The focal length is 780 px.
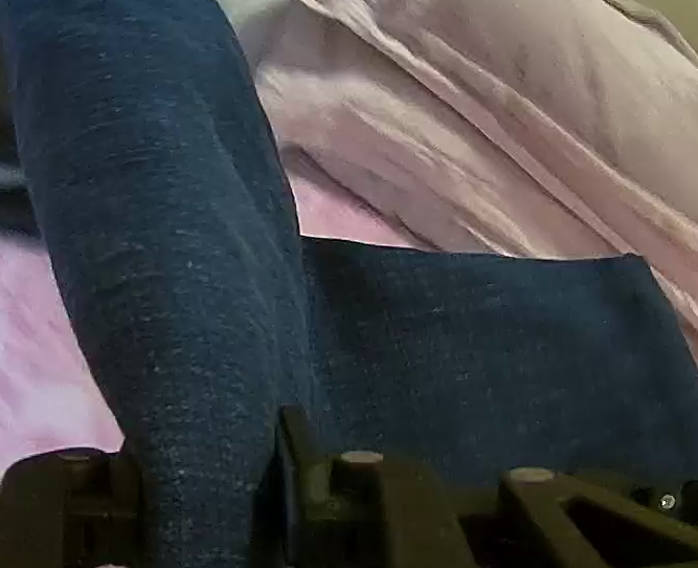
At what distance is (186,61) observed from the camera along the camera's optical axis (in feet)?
0.522

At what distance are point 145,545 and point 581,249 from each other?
2.494 ft

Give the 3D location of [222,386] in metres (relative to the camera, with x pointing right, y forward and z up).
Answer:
(-0.020, 0.126, -0.017)

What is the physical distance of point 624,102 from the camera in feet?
2.436

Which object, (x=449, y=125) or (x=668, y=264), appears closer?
(x=449, y=125)

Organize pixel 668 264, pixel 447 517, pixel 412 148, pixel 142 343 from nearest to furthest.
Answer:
pixel 447 517, pixel 142 343, pixel 412 148, pixel 668 264

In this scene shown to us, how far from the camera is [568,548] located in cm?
8.1

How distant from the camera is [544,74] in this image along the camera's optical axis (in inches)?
27.53

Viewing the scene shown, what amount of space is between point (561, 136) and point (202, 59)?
616 millimetres

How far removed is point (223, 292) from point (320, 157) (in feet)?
2.046

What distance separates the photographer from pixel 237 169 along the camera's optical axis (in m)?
0.161

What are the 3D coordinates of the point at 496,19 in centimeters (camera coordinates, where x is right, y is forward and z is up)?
(13.8, 67.0, 23.4)

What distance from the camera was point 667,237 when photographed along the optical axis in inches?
31.17

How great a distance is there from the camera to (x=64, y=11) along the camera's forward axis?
149mm

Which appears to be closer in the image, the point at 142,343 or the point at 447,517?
the point at 447,517

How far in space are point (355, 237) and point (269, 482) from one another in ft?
2.081

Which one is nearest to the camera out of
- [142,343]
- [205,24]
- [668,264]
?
[142,343]

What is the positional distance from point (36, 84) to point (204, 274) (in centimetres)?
5.4

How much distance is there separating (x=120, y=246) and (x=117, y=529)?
52 mm

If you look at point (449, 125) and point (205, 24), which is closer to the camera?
point (205, 24)

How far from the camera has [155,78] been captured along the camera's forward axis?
0.495ft

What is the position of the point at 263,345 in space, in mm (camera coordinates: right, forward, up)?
(-15, 138, -11)

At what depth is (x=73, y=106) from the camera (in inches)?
5.62
